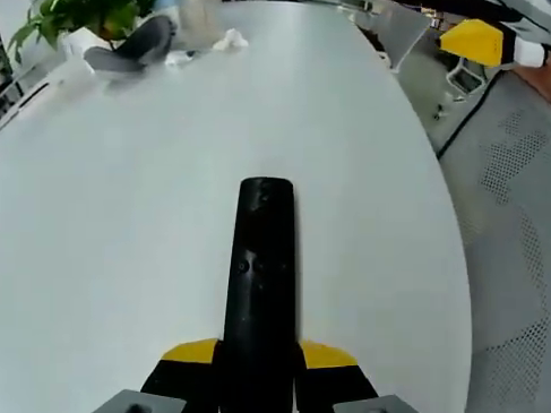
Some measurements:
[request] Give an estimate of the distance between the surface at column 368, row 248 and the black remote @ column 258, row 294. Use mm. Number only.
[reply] 86
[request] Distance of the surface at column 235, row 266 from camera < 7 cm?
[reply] no
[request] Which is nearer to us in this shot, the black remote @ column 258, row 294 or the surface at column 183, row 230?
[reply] black remote @ column 258, row 294
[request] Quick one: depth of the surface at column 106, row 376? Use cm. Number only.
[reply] 9
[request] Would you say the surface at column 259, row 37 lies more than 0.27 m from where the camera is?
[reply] yes
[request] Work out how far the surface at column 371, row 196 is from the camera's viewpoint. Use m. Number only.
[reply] 0.18
